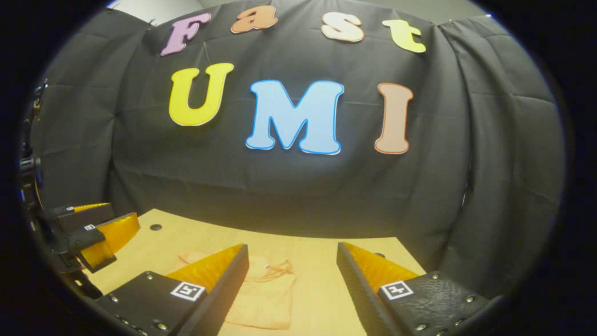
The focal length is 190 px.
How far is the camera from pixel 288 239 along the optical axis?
2.069ft

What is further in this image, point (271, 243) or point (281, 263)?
point (271, 243)

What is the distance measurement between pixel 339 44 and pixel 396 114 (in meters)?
0.401

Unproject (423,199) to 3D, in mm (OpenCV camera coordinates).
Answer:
(509, 145, 610)

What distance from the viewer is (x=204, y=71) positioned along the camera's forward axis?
617 millimetres

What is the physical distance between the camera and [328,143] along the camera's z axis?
25.03 inches

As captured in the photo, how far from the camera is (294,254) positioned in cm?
54.1

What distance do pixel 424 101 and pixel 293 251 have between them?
2.681 ft

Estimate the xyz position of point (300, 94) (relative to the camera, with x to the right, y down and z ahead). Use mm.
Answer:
(10, -308, 622)

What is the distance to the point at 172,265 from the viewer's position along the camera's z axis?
360mm

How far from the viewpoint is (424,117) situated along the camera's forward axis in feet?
1.886

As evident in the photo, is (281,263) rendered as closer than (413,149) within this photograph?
Yes

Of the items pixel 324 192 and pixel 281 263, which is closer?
pixel 281 263

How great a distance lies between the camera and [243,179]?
664mm

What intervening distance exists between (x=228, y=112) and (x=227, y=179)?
29.4cm

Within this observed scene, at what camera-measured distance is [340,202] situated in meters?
0.660

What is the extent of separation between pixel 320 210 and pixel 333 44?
0.765 meters
